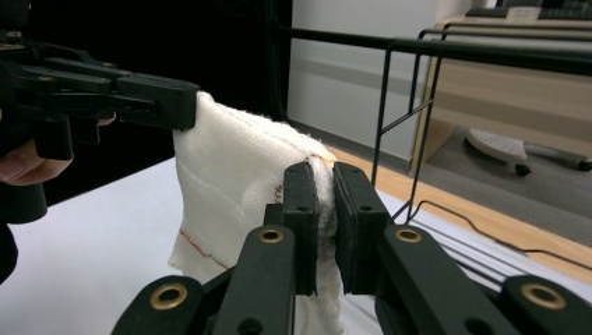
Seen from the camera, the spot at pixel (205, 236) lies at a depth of 18.6 centimetres.
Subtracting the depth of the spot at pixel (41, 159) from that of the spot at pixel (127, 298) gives 16.0 centimetres.
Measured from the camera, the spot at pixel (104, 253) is 39.8 centimetres away.
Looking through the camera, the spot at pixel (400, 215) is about 44.3 centimetres away.
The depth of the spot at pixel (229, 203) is 16.1 centimetres.
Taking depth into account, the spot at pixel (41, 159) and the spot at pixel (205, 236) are 10.8 centimetres apart.
